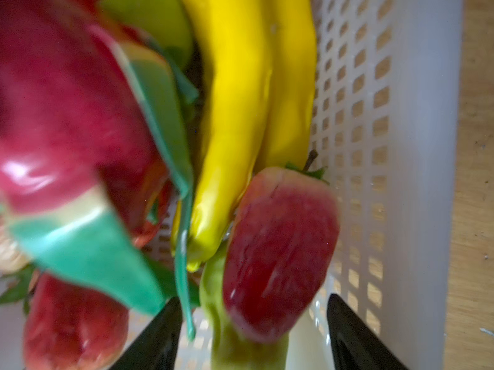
Reading the scene left to right like a line of text, which comes first, the dragon fruit at (51, 113) or the strawberry at (281, 254)?
(a) the dragon fruit
(b) the strawberry
(a)
In image terms, which way, right or left, should the gripper shift to go from the strawberry at (281, 254) over to the dragon fruit at (51, 113)?
(a) left
(b) right
(a)
